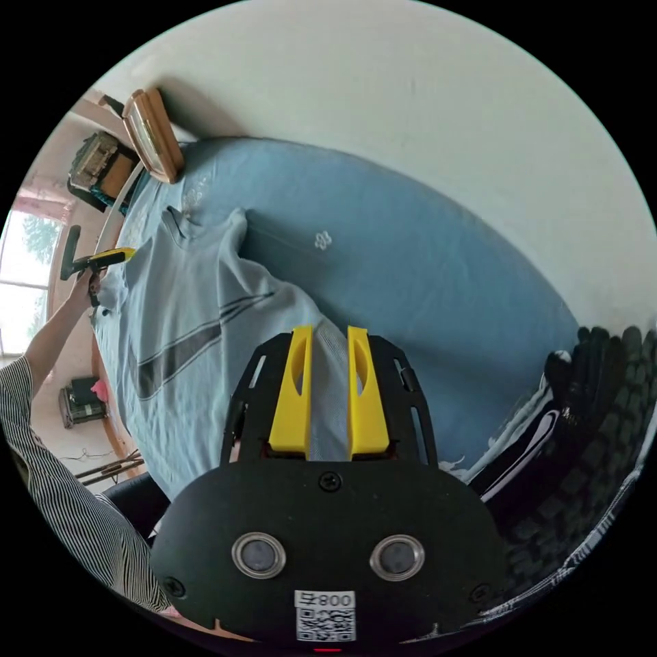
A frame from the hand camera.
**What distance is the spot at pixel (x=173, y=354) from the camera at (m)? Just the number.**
0.364

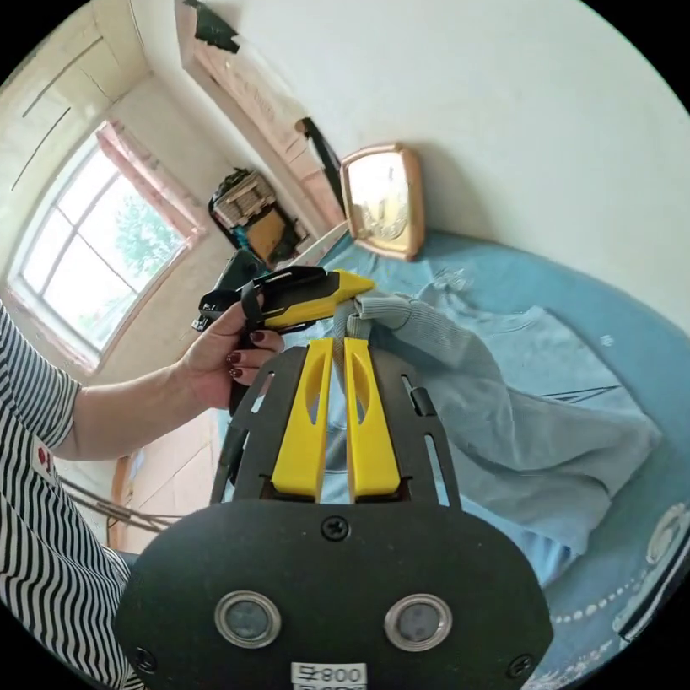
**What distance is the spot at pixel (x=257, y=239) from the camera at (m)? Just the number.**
2.488

